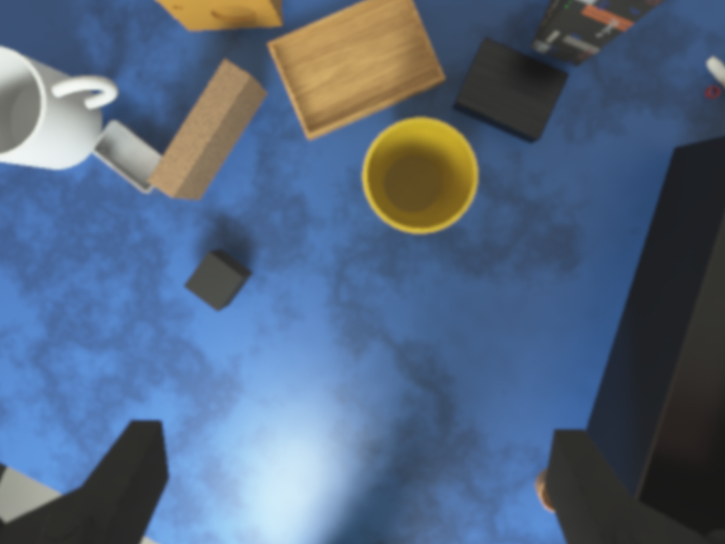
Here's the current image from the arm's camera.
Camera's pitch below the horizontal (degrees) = 84
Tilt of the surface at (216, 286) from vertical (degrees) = 90
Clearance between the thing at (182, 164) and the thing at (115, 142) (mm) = 7
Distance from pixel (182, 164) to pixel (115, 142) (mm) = 110
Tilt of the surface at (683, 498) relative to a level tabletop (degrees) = 90
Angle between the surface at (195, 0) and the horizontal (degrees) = 88
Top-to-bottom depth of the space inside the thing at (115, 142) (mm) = 21
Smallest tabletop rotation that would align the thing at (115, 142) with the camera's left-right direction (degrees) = 38
